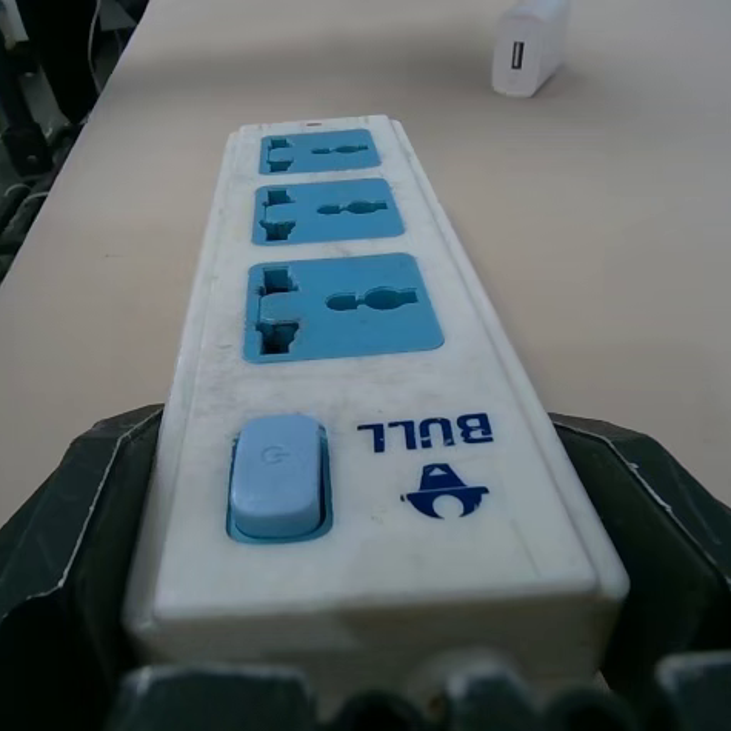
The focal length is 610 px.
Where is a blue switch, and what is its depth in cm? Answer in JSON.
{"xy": [280, 473], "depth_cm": 6.9}
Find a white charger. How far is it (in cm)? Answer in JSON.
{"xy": [530, 45], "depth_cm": 26.0}
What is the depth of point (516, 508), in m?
0.068
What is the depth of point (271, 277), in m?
0.115
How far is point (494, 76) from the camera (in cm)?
27.7
